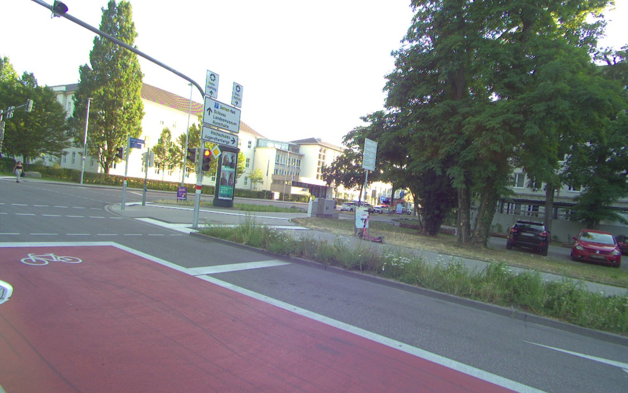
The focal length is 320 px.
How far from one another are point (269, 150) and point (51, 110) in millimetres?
41893

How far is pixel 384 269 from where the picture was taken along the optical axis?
748cm

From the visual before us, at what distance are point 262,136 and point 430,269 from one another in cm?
7508

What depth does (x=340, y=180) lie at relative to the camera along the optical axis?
124ft

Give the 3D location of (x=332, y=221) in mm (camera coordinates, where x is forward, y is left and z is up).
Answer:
(20725, -1105, -1018)

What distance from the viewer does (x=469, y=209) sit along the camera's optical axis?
1605 cm

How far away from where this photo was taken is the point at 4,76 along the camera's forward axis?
40459mm

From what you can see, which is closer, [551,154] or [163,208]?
[551,154]

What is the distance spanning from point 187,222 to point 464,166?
1236cm

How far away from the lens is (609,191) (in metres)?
24.7

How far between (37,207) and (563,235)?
1463 inches

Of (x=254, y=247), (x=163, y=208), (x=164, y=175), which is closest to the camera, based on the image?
(x=254, y=247)

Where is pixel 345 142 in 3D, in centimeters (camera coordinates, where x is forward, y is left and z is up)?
(3893, -358, 728)

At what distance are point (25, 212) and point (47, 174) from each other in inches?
1324

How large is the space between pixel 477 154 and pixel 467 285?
7.37 metres

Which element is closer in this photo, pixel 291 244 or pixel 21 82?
pixel 291 244

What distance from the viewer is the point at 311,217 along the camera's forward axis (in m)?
22.3

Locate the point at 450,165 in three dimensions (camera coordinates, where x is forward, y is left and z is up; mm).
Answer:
(16134, -6777, 1911)

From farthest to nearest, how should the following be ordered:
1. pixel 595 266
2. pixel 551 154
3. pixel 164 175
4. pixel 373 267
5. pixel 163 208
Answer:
1. pixel 164 175
2. pixel 163 208
3. pixel 595 266
4. pixel 551 154
5. pixel 373 267

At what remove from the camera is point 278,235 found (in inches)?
384

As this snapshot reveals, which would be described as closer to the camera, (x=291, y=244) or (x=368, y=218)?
(x=291, y=244)

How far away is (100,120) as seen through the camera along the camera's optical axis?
3692 centimetres

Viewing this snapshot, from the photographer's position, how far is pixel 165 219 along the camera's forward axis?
1420cm
